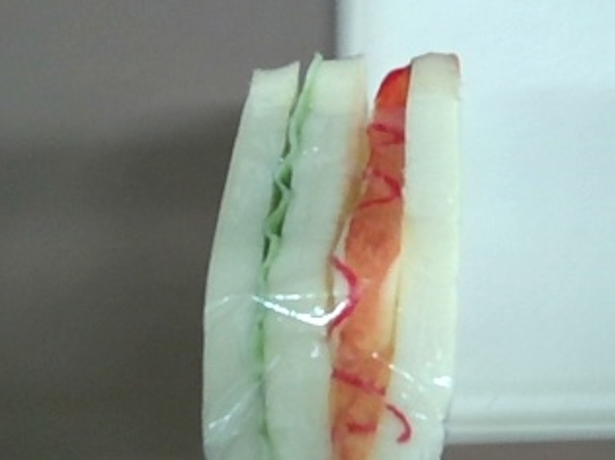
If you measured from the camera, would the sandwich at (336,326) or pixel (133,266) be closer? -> sandwich at (336,326)
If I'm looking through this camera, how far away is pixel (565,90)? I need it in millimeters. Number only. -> 288
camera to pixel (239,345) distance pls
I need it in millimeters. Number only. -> 123
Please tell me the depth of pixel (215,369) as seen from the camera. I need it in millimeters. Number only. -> 123
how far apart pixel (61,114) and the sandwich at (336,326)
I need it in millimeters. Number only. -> 215
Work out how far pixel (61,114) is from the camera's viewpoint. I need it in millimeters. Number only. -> 303
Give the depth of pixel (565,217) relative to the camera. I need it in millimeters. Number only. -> 299
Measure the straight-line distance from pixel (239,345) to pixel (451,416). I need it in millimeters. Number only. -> 215
